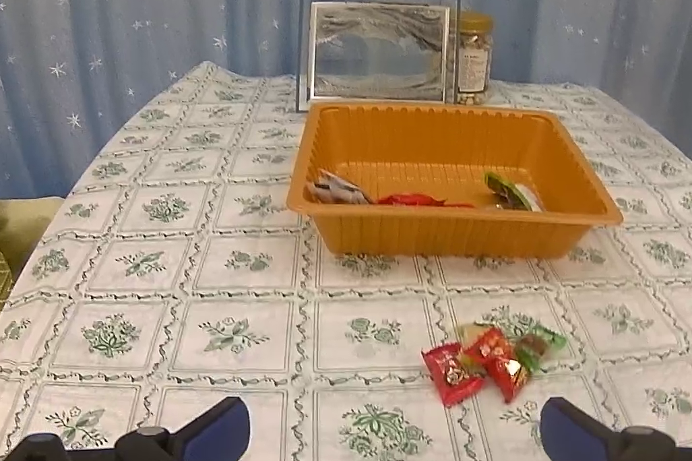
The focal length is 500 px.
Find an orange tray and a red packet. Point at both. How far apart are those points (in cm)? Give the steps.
Orange tray: at (437, 151), depth ≈ 53.7 cm
Red packet: at (456, 385), depth ≈ 31.2 cm
Offset in the image plane ≈ 20.8 cm
Depth offset = 53.7 − 31.2 = 22.5 cm
Straight-line distance = √(offset in the image plane² + depth offset²) = √(20.8² + 22.5²) = 30.6 cm
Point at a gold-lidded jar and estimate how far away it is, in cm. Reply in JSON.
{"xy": [475, 27], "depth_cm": 66.2}
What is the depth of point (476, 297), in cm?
38.9
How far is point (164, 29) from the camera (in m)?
0.755
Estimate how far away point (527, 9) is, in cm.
83.3
